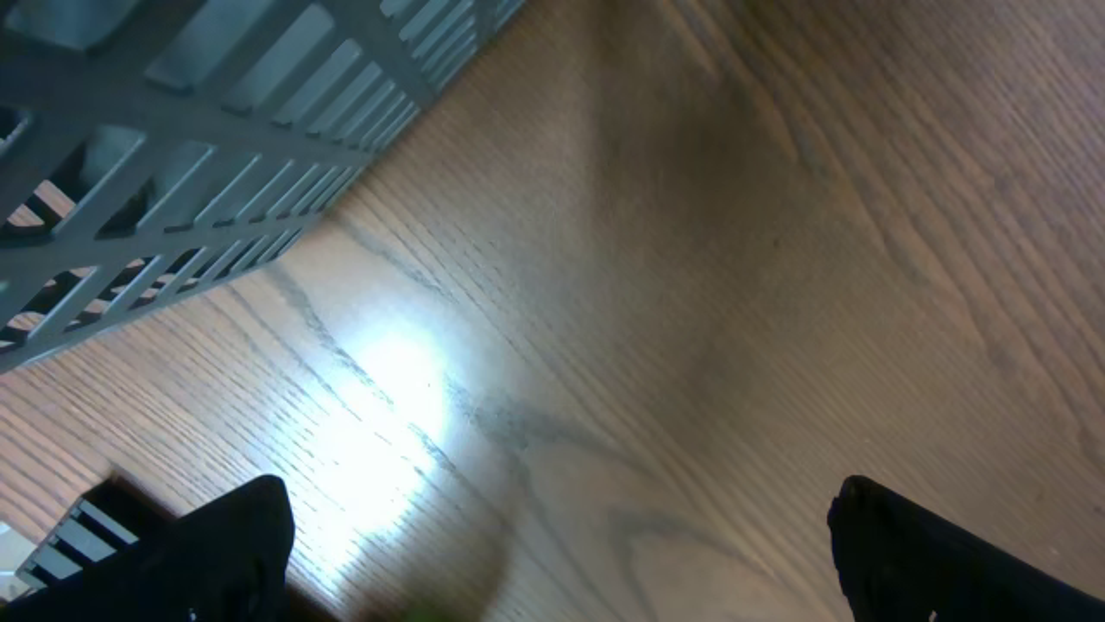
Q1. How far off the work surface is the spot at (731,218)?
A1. Around 0.0 cm.

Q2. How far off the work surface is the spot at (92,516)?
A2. Around 1.6 cm.

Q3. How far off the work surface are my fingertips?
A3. Around 22.0 cm.

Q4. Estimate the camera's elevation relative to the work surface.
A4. Around 31.0 cm.

